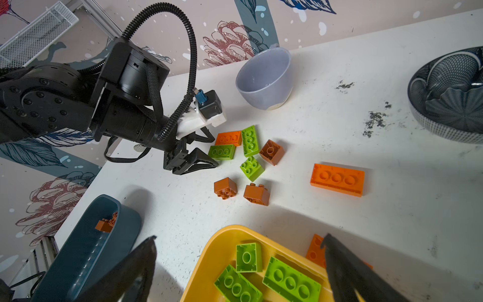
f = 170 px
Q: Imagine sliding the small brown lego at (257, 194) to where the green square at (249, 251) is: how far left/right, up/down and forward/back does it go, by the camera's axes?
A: left: 14 millimeters, down: 69 millimeters, back: 24 millimeters
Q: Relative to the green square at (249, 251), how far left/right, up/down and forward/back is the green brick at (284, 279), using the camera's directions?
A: right: 43 millimeters, down: 18 millimeters, back: 27 millimeters
